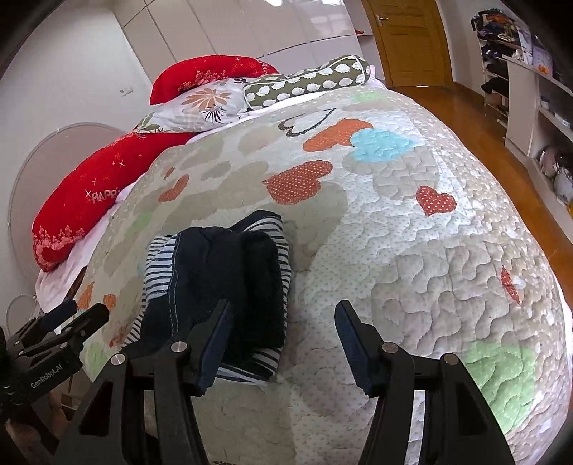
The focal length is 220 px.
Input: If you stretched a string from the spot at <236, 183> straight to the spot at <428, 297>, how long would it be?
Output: Straight line: 29.1 cm.
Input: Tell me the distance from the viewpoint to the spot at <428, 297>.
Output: Somewhere near 12.9 cm.
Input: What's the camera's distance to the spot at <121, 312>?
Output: It's about 23.7 cm away.
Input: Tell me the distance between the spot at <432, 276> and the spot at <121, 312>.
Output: Estimated: 35.8 cm.
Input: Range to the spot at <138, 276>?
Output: Its depth is about 27.3 cm.
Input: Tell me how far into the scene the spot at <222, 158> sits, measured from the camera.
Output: That's 42.1 cm.
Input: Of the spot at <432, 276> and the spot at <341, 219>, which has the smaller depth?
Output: The spot at <432, 276>.
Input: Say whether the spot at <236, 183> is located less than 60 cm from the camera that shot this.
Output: yep
